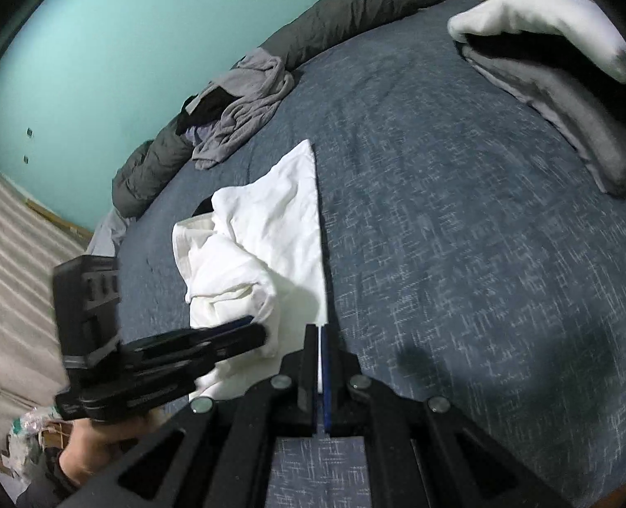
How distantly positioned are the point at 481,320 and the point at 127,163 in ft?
5.391

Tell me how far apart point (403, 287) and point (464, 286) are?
0.174 feet

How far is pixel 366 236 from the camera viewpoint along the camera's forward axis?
0.255m

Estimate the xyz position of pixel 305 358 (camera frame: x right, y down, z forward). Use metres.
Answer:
(-0.003, 0.043, 0.099)

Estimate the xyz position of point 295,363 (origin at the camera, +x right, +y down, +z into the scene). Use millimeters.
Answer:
(-7, 45, 98)

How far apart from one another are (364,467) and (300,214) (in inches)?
11.80

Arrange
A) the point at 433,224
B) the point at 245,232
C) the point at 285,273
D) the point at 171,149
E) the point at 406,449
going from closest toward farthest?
the point at 406,449, the point at 433,224, the point at 285,273, the point at 245,232, the point at 171,149

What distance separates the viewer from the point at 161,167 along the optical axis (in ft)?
3.243

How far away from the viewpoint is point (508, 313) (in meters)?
0.137

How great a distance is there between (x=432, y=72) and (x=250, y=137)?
1.671 ft

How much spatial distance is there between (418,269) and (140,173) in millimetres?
1326

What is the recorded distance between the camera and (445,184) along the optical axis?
224mm

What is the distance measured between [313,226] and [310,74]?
689mm

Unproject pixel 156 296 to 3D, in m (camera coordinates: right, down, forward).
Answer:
(-0.376, 0.097, 0.521)

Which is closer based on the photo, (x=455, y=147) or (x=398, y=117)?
(x=455, y=147)

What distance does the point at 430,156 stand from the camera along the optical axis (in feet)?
0.813

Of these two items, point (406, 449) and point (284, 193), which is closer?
point (406, 449)

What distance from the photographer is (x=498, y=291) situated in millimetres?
150

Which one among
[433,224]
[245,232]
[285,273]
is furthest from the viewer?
[245,232]

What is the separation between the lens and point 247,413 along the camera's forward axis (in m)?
0.065

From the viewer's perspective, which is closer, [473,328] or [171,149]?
[473,328]

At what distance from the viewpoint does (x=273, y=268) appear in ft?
1.011

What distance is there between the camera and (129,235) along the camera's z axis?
3.869ft
